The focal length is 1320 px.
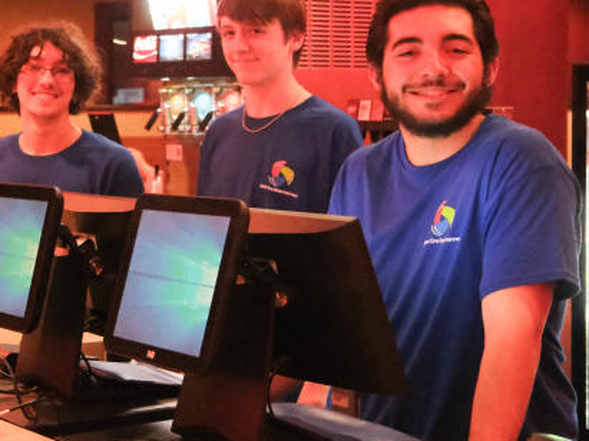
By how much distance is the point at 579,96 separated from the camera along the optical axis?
4.46 m

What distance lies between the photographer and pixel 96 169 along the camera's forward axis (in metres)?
3.56

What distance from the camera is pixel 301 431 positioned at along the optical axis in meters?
1.99

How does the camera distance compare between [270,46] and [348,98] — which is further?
[348,98]

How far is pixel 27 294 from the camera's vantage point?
2.29m

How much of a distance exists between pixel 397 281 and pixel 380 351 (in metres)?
0.58

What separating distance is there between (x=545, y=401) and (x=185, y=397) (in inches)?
29.5

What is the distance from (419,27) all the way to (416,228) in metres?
0.37

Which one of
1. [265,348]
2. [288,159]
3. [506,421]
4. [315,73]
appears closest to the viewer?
[265,348]

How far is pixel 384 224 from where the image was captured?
2.52 metres

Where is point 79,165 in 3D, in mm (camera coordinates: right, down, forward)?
(-581, -149, 3553)

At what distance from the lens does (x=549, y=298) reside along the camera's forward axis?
92.1 inches

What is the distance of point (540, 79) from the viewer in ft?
18.0

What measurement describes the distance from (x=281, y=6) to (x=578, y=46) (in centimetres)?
1058

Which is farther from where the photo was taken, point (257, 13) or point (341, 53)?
point (341, 53)

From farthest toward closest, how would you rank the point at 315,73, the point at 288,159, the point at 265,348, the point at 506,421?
the point at 315,73
the point at 288,159
the point at 506,421
the point at 265,348

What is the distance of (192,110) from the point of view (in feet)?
17.0

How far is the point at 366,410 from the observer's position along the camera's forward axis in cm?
250

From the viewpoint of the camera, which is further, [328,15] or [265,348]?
[328,15]

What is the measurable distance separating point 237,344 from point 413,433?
619mm

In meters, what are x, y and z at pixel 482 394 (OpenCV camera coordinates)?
(0.32, 0.30, 2.32)

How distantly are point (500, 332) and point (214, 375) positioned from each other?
0.56 metres

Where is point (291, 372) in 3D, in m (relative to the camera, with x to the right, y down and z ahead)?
(-0.01, 0.23, 2.02)
